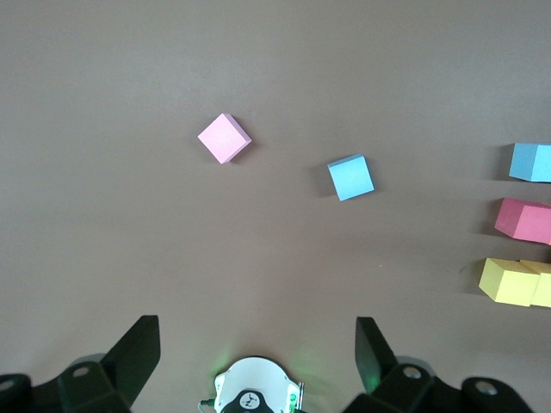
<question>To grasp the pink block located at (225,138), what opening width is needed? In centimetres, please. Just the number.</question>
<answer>6.5</answer>
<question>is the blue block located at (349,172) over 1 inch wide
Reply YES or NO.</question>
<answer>YES.</answer>
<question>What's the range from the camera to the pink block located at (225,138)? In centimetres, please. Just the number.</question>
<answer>56.5</answer>
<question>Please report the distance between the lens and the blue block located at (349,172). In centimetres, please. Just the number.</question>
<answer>55.9</answer>
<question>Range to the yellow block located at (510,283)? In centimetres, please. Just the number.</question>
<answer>58.3</answer>
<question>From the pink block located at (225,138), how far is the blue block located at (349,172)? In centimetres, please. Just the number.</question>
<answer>21.7</answer>
